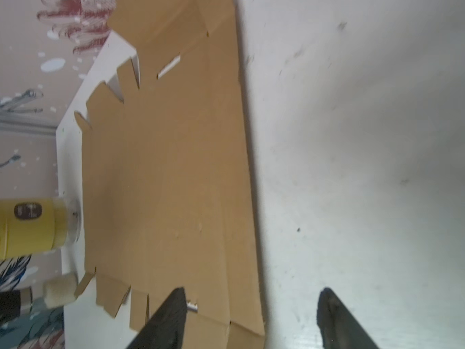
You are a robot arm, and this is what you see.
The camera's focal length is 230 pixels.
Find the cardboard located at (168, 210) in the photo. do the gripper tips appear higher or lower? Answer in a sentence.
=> In the photo, the gripper tips appear lower than the cardboard located at (168, 210).
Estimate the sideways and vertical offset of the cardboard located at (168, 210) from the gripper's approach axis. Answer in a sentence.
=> Aligning the claw with the cardboard located at (168, 210) in the gripper frame takes 104 mm left and 89 mm down.
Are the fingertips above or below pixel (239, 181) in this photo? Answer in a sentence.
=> The fingertips appear below pixel (239, 181) in the photo.
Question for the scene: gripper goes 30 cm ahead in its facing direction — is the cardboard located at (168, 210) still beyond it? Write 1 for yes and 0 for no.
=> 0
